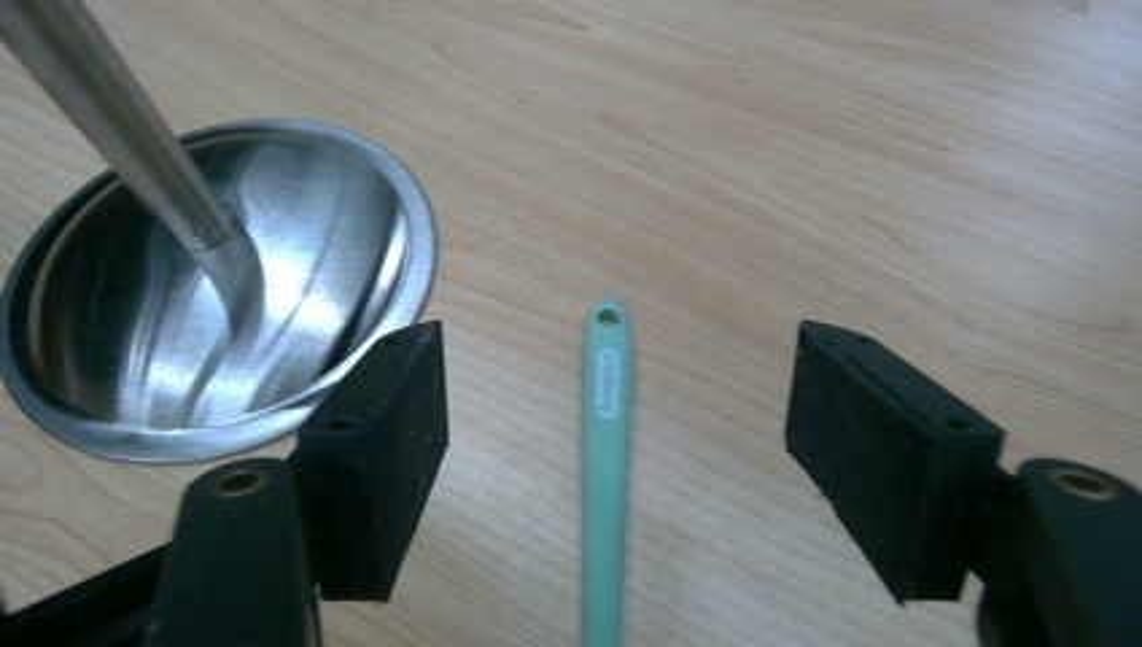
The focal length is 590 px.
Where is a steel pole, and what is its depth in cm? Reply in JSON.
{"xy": [114, 114], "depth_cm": 14.9}
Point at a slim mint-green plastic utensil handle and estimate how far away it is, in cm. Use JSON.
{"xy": [604, 473], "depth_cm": 17.3}
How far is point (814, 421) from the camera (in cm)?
9.4
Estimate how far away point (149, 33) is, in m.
0.279
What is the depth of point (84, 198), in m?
0.219
